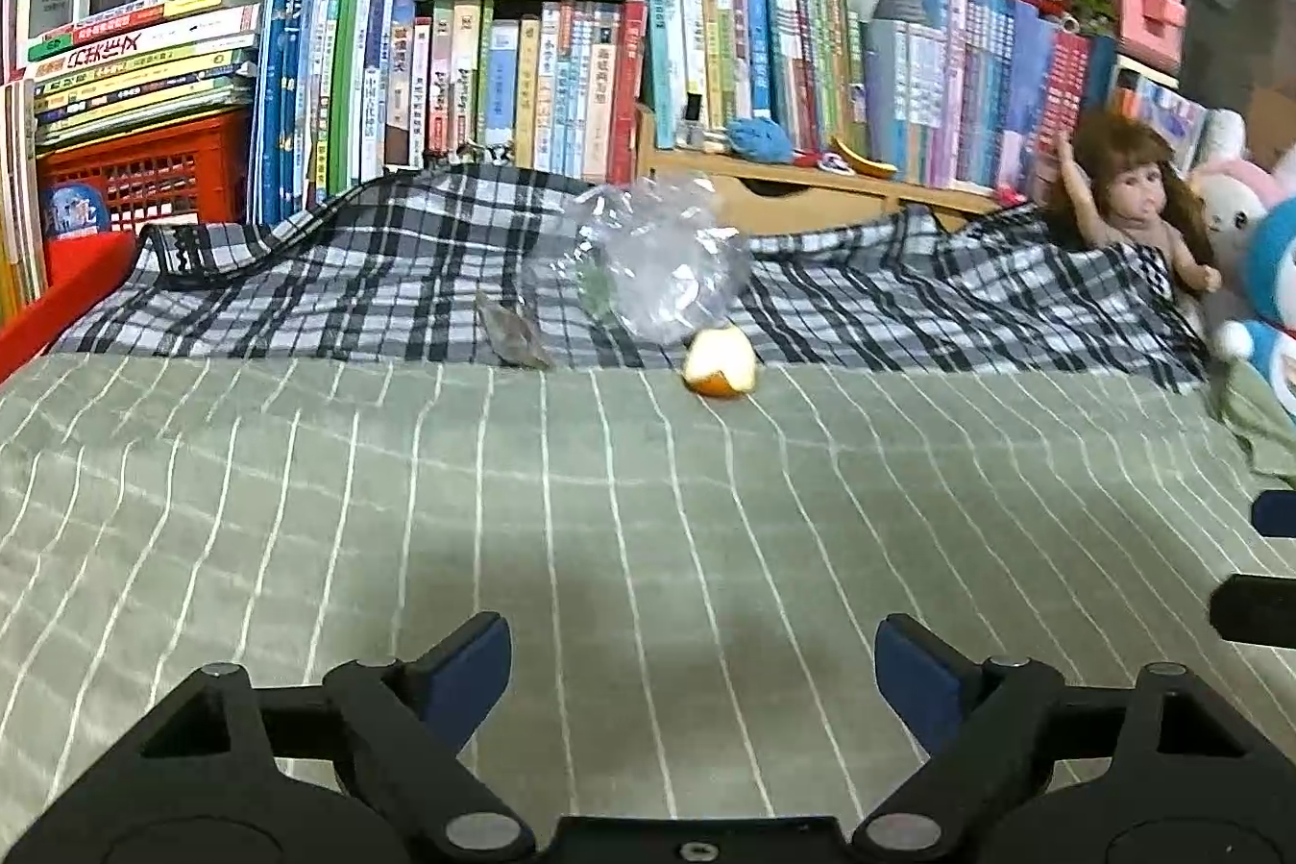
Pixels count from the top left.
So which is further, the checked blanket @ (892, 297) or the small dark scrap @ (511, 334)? The checked blanket.
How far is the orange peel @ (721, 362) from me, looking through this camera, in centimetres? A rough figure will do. 42 cm.
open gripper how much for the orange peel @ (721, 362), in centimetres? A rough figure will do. 4 cm.
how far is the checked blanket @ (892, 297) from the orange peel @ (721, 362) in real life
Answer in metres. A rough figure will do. 0.24 m.
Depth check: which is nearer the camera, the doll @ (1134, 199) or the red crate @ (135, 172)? The red crate.
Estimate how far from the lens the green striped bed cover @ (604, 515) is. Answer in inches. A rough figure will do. 12 in.
